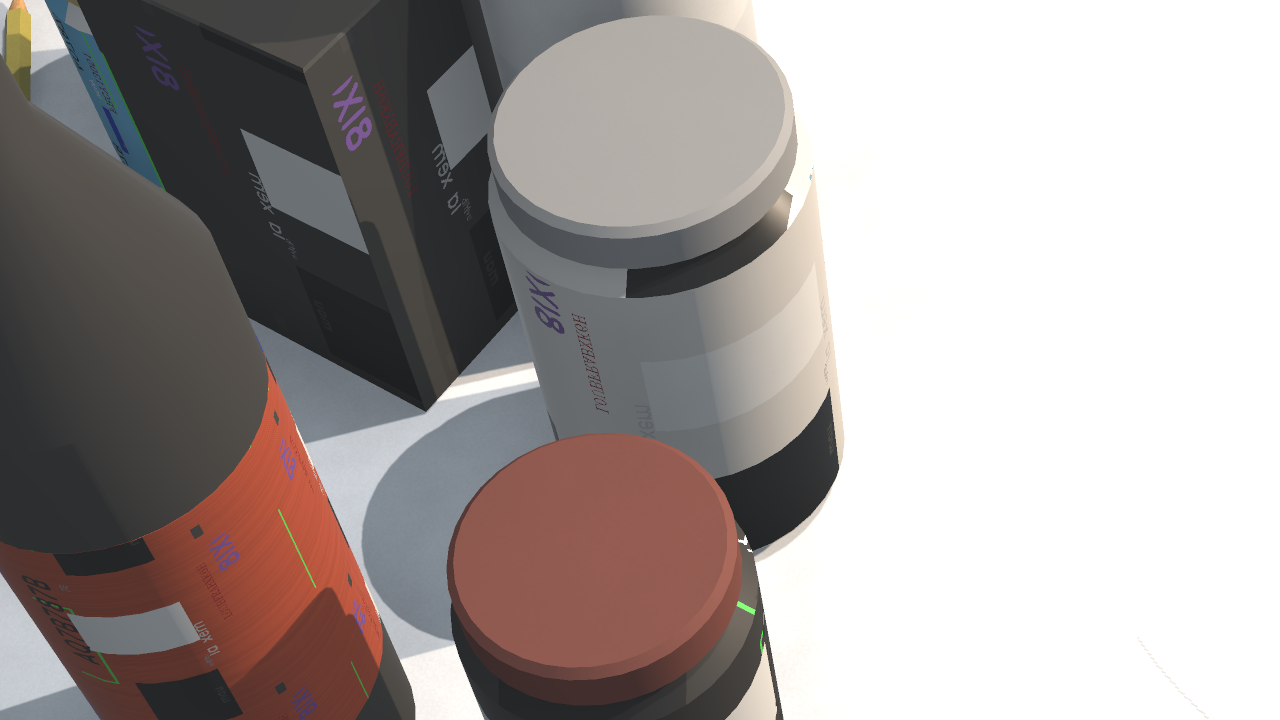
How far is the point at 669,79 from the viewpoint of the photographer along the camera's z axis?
1.765 ft

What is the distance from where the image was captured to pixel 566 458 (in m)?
0.500

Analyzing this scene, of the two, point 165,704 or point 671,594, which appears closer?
point 671,594

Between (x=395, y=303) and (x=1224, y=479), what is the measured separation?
0.797 feet

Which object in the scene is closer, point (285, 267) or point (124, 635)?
point (124, 635)

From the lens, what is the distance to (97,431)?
0.436 meters

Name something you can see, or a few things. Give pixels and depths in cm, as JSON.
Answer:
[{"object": "jar", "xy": [608, 590], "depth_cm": 47.5}]

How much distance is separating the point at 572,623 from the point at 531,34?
184mm

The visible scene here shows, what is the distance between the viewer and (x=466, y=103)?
0.619 metres

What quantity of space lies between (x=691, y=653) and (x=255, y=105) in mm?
210

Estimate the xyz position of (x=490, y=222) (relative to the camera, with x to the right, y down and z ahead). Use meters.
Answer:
(-0.045, -0.042, 0.654)

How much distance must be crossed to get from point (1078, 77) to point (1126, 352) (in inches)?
4.63

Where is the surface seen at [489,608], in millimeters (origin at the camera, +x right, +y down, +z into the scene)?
(-33, 55, 477)

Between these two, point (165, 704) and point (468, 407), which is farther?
point (468, 407)

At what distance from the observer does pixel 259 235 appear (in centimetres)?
64.8

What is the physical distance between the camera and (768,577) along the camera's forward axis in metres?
0.612

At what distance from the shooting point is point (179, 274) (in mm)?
445

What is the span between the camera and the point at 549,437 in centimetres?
65.4
